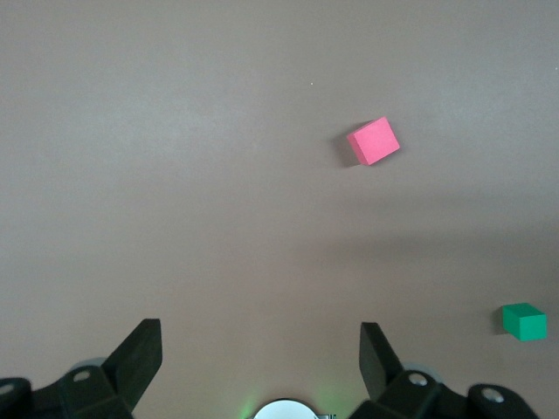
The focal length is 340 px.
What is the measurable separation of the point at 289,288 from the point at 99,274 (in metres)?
0.37

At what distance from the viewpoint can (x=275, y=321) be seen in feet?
2.22

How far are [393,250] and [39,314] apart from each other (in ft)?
2.34

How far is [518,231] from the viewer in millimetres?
645

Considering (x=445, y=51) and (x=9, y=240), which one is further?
(x=9, y=240)

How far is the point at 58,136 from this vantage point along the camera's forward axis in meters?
0.61

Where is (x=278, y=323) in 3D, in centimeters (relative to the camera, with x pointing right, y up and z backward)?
(-0.8, -22.1, -67.6)

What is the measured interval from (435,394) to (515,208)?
0.67 m

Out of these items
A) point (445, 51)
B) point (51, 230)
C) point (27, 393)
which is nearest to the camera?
point (27, 393)

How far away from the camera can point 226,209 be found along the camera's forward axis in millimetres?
638

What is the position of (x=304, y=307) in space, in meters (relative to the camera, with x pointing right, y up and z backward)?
(0.044, -0.187, -0.671)

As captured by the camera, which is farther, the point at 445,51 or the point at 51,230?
the point at 51,230

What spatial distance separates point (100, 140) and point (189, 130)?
164 mm

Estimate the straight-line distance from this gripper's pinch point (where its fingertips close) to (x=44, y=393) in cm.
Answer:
8.8

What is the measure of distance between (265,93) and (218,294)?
390 mm

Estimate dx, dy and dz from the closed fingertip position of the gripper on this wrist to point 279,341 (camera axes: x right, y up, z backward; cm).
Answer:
(0.6, -19.8, -51.9)

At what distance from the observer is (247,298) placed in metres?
0.67

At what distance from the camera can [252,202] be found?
0.64 metres

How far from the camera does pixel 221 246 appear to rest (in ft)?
2.13

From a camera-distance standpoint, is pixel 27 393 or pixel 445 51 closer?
pixel 27 393

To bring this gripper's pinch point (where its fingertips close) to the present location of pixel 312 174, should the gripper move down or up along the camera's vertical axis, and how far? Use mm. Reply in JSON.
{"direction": "up", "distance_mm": 134}

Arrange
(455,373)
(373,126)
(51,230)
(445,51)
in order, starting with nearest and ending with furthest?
(373,126) → (445,51) → (51,230) → (455,373)

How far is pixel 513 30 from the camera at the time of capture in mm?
586

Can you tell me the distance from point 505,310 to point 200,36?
0.77m

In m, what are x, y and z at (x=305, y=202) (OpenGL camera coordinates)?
(0.043, 0.019, -0.636)

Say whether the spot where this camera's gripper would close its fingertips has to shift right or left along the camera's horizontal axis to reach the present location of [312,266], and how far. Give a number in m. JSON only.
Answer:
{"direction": "right", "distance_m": 0.068}

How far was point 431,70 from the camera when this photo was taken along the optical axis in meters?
0.60
